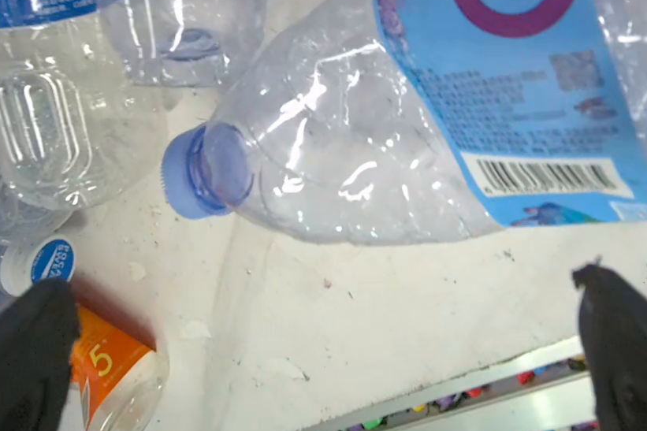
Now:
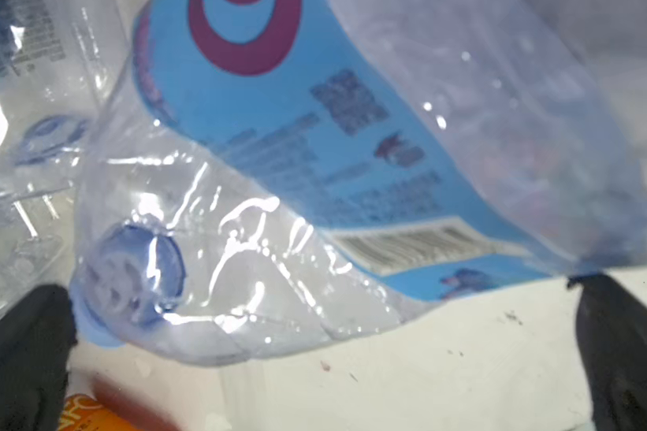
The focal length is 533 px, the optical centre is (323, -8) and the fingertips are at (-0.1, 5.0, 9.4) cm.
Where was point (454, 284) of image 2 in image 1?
[532, 214]
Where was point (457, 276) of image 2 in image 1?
[539, 208]
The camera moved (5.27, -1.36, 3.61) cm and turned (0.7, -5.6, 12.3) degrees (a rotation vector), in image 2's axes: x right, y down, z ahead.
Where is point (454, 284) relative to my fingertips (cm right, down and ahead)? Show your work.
Match in image 1: (532, 214)
Lens distortion: small
Without the rotation = (532, 214) rotated by (-0.7, 5.6, -12.3) degrees = (642, 175)
Parallax in x = 642 - 454 = 188 px
Pixels from centre = 642 - 323 = 319 px
Depth = (focal length * move right - pixels from centre * move ahead) / parallax = (533 * 5.27 - 319 * 3.61) / 188 = (2808.91 - 1151.59) / 188 = 1657.32 / 188 = 8.8 cm
Right of the camera: about 2.2 cm
Down from the camera: about 4.5 cm
From the fingertips = (right, down, depth) - fingertips = (2.2, 4.5, 8.8) - (-0.1, 5.0, 9.4) = (2.3, -0.5, -0.6) cm
Between the fingers? maybe
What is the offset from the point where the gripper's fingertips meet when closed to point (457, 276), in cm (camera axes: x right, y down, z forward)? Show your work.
Match in image 1: (539, 208)
Lens distortion: small
Without the rotation = (539, 208) rotated by (-0.7, 5.6, -12.3) degrees = (648, 167)
Parallax in x = 648 - 457 = 191 px
Pixels from centre = 648 - 323 = 325 px
Depth = (focal length * move right - pixels from centre * move ahead) / parallax = (533 * 5.27 - 325 * 3.61) / 191 = (2808.91 - 1173.25) / 191 = 1635.66 / 191 = 8.6 cm
Right of the camera: about 2.2 cm
Down from the camera: about 4.3 cm
From the fingertips = (right, down, depth) - fingertips = (2.2, 4.3, 8.6) - (-0.1, 5.0, 9.4) = (2.3, -0.7, -0.8) cm
Between the fingers? maybe
